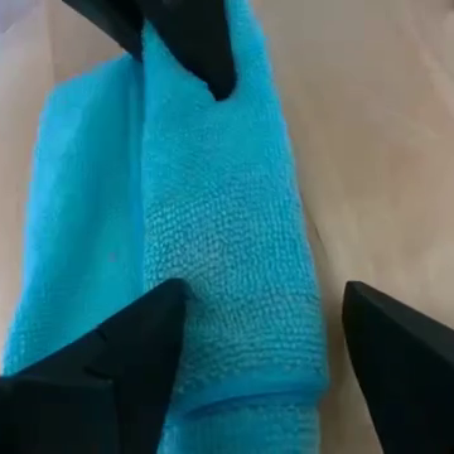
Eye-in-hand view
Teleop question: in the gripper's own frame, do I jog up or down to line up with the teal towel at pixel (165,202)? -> up
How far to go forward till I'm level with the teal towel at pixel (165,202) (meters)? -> 0.022 m
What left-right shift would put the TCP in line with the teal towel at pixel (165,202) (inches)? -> left by 1.1 in
